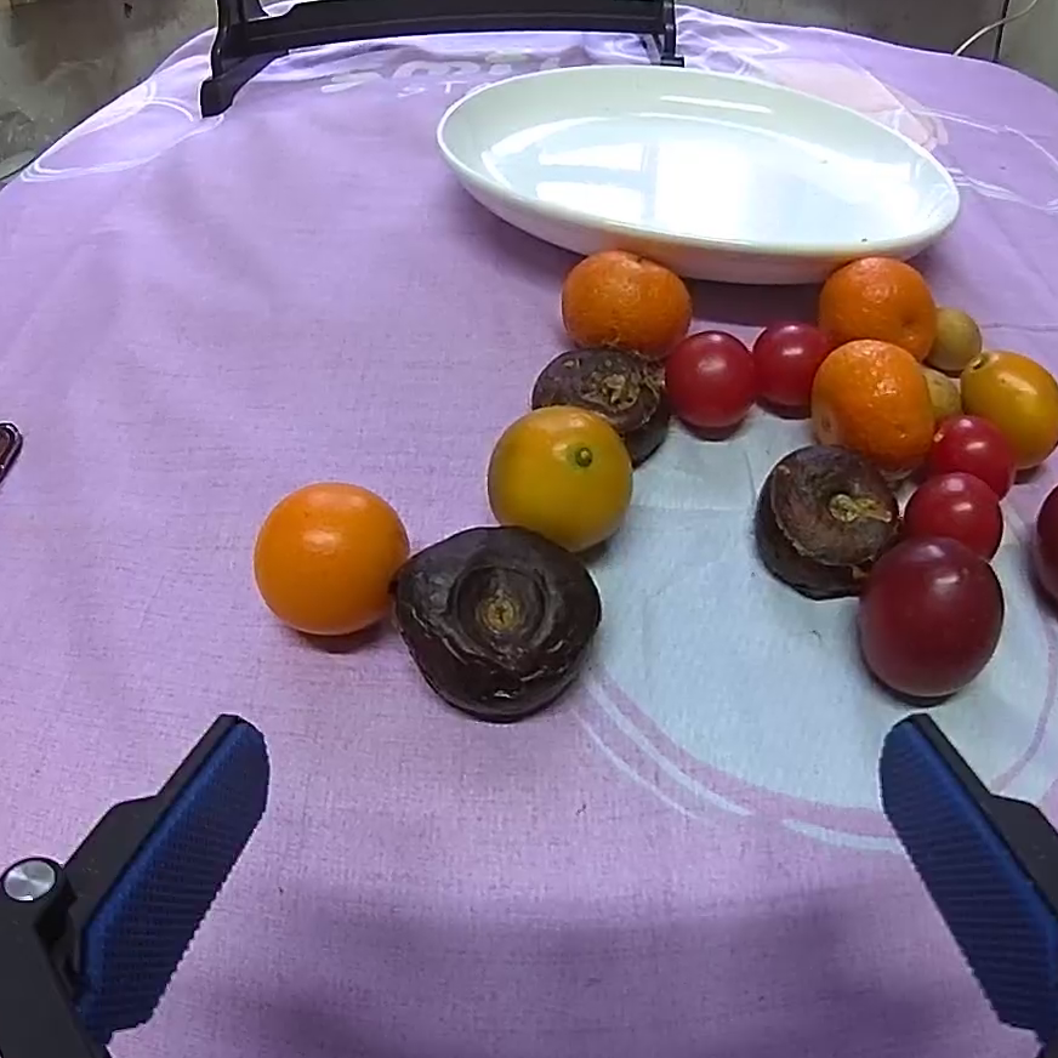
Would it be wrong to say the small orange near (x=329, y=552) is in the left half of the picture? No.
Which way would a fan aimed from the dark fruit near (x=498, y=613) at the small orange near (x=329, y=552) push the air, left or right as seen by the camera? Left.
